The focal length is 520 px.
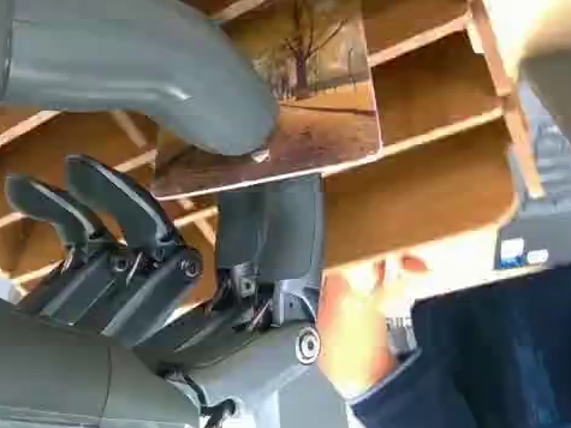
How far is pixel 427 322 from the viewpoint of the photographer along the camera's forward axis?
64.6 cm

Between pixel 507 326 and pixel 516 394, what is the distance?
79 mm

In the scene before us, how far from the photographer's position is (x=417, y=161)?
213 mm

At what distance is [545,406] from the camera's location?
1.842ft

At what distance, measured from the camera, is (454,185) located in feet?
0.654

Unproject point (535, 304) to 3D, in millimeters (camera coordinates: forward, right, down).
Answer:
(621, 297, 109)

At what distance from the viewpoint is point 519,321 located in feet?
2.008

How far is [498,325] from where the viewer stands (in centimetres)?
61.3

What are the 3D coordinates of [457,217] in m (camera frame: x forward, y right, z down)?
(0.191, 0.062, 0.001)

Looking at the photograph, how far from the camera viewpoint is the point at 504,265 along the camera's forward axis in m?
0.438

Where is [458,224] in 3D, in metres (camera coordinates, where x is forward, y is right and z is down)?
(0.189, 0.062, 0.004)

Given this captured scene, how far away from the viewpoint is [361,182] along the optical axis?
0.218m

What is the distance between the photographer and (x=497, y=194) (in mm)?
190
